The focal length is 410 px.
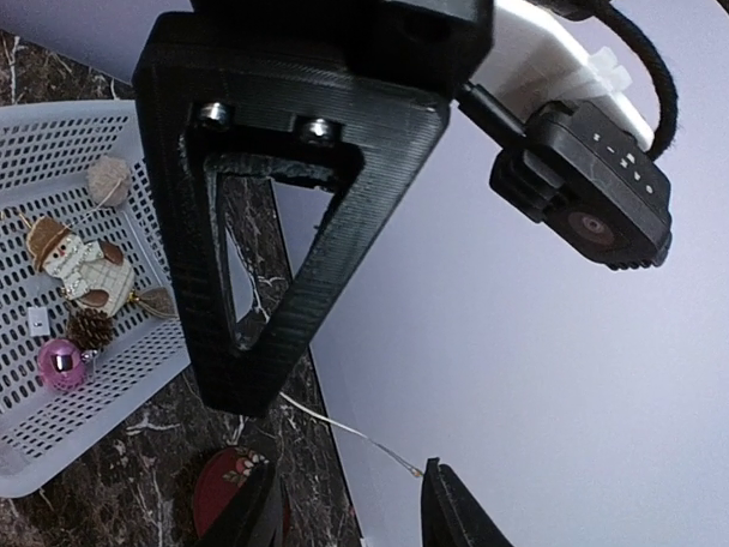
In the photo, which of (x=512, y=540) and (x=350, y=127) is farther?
(x=512, y=540)

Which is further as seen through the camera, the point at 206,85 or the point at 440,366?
the point at 440,366

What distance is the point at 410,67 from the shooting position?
66 mm

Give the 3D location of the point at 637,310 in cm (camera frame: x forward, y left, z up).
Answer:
(49.4, -38.7, -5.1)

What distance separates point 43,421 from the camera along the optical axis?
9.35 inches

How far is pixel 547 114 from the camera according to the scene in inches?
3.44

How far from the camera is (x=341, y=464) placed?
637 mm

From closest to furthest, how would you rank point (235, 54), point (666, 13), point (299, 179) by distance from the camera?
point (235, 54) < point (299, 179) < point (666, 13)

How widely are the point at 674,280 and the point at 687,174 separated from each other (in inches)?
6.32

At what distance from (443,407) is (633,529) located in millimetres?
374

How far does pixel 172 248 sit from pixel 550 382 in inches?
22.73

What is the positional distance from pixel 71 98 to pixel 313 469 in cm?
62.2

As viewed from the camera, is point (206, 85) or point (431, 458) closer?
point (206, 85)

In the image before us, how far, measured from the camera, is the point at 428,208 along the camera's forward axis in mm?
651

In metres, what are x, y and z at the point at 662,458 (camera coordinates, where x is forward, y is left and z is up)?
(0.445, -0.434, -0.266)

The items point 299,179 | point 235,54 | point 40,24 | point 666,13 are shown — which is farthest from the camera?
point 666,13

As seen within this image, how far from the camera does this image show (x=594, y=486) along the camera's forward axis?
48.5cm

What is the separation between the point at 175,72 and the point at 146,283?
1.397 ft

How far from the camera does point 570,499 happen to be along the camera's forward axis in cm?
49.8

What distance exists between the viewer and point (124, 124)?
371 mm

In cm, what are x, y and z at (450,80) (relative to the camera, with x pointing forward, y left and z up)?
(6.8, -1.6, 3.5)

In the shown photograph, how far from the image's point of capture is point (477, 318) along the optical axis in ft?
1.962

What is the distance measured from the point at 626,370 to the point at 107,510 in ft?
2.129
